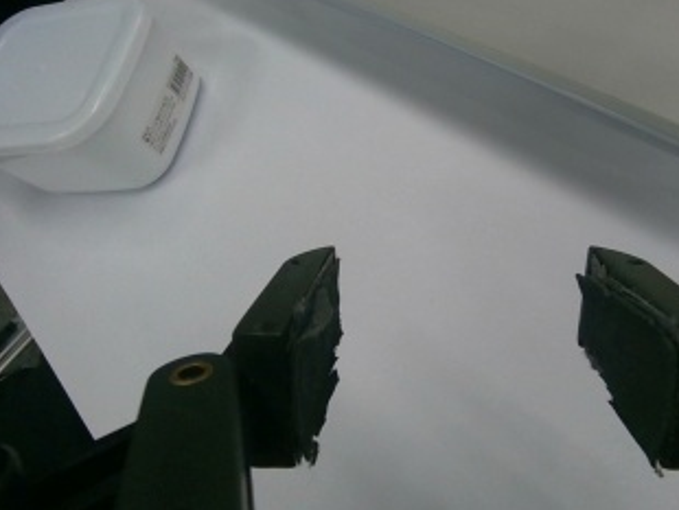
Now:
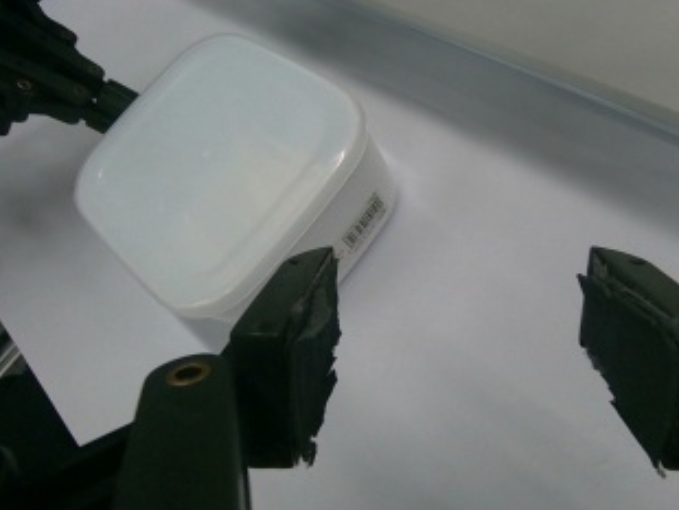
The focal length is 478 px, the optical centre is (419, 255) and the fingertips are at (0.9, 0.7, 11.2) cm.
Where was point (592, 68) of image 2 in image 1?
[610, 84]
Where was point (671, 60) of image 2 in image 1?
out of view
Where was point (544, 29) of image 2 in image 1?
[560, 42]
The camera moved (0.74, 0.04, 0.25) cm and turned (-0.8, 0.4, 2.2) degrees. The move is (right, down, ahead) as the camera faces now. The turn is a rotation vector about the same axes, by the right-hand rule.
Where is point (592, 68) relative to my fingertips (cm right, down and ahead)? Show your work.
Match in image 1: (610, 84)
Lens distortion: small
Without the rotation = (610, 84) rotated by (0.8, -0.4, -2.2) degrees = (600, 70)
Parallax in x = 600 − 592 = 8 px, too small to triangulate
Depth ≈ 22.6 cm
Right of the camera = (x − centre x) × depth ÷ focal length = (592 − 419) × 22.6 ÷ 478 = 8.2 cm
Down from the camera = (y − centre y) × depth ÷ focal length = (68 − 255) × 22.6 ÷ 478 = -8.8 cm
From the fingertips = (right, down, depth) − fingertips = (8.2, -8.8, 22.6) − (0.9, 0.7, 11.2) = (7.3, -9.5, 11.4) cm
Between the fingers? no
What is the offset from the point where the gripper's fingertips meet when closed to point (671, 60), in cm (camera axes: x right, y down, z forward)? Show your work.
Match in image 1: out of view, so can't triangulate
Depth ≈ 21.6 cm
Right of the camera = (x − centre x) × depth ÷ focal length = (671 − 419) × 21.6 ÷ 478 = 11.4 cm
Down from the camera = (y − centre y) × depth ÷ focal length = (60 − 255) × 21.6 ÷ 478 = -8.8 cm
From the fingertips = (right, down, depth) − fingertips = (11.4, -8.8, 21.6) − (0.9, 0.7, 11.2) = (10.5, -9.5, 10.4) cm
Between the fingers? no
